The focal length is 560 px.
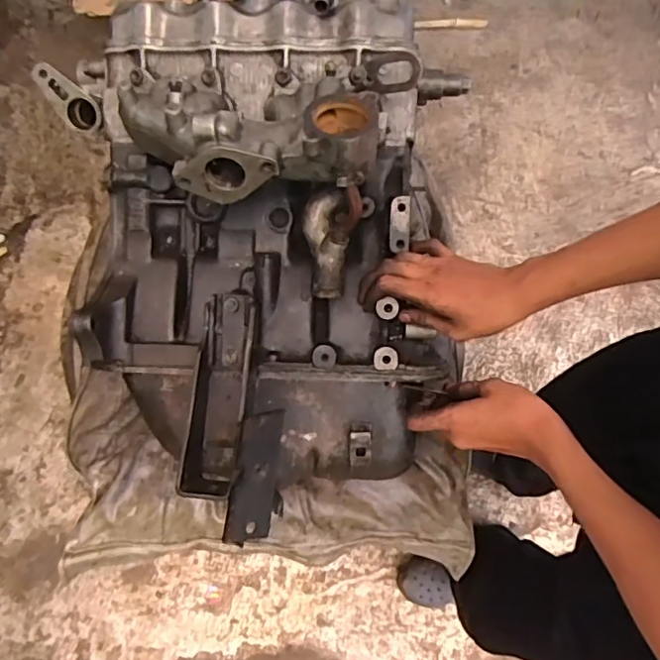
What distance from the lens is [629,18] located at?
1.449 metres

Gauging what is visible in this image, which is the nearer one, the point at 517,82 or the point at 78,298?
the point at 78,298

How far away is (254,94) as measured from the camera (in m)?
0.560

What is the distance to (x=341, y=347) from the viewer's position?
1.825 ft

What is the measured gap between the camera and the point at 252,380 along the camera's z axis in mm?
544

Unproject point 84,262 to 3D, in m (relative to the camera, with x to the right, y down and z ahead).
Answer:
(-0.349, -0.097, 0.798)

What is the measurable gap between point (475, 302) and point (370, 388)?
15.2 cm

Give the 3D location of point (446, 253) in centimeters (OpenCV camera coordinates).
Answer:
(11.1, -7.3, 53.6)

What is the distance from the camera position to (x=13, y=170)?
4.531ft

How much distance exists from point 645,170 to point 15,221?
1.540 meters

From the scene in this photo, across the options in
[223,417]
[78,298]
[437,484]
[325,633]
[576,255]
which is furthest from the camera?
[325,633]

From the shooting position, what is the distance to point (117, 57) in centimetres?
56.0

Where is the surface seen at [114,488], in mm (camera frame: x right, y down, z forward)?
(-250, 183, 651)

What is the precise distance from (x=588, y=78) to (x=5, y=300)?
1.543 metres

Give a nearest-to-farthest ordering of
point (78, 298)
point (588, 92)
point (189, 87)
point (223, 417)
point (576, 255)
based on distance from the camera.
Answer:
point (576, 255)
point (189, 87)
point (223, 417)
point (78, 298)
point (588, 92)

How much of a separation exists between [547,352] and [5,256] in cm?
130.3

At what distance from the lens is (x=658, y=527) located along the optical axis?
39.0cm

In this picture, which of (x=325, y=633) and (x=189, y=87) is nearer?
(x=189, y=87)

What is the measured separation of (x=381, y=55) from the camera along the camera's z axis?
541 millimetres

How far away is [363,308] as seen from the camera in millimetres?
562

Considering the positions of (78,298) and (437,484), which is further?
(78,298)

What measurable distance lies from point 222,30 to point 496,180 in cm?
97.7

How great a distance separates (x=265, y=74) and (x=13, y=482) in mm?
1092
